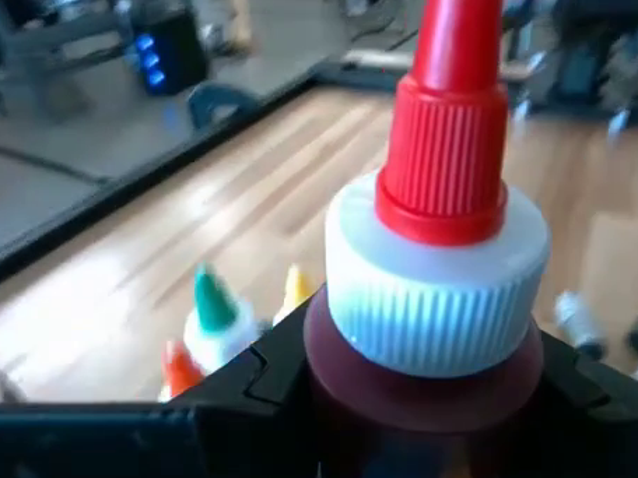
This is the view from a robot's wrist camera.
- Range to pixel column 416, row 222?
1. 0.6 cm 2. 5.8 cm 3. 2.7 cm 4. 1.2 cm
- 2
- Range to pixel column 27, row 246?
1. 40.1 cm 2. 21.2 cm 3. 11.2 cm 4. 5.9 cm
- 1
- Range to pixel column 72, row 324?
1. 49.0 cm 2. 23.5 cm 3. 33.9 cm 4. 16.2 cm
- 3
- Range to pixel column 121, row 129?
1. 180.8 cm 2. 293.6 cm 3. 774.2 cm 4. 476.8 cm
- 2
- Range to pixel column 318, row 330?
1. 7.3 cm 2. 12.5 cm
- 1
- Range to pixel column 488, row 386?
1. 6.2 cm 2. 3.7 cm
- 1
